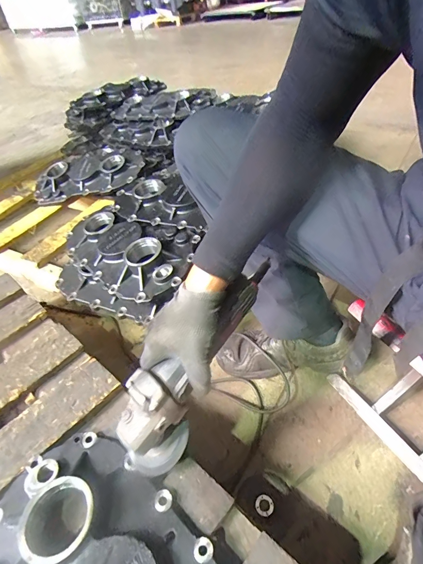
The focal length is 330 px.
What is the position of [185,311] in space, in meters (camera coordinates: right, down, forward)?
(-0.030, 0.035, 0.387)

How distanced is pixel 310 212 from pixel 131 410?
1.124ft

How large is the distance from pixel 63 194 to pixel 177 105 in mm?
528

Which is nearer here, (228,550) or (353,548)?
(228,550)

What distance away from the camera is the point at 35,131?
81.72 inches

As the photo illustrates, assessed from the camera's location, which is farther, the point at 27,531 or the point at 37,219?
the point at 37,219

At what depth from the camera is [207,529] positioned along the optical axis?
39.9 centimetres

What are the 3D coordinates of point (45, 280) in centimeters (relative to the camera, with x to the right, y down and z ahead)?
(-46.4, -0.4, 92.7)

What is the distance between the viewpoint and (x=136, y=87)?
140.4 centimetres

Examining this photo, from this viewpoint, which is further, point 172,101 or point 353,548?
point 172,101

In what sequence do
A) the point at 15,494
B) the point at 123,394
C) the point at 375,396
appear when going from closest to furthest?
the point at 15,494, the point at 123,394, the point at 375,396

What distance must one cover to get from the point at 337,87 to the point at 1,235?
0.998 m

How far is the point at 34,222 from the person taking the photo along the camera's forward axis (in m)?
1.065

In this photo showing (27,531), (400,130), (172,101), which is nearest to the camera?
(27,531)

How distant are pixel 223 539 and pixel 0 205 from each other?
1.184 meters

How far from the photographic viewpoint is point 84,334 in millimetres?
832

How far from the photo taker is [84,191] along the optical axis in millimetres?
1122

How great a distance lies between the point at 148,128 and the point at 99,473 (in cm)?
118.3

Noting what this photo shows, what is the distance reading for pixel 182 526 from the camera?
15.47 inches

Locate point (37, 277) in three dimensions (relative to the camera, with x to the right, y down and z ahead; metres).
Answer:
(-0.489, -0.014, 0.933)

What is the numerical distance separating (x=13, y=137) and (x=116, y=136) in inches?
47.39

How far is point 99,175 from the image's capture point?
1117mm

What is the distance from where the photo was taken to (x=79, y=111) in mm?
1379
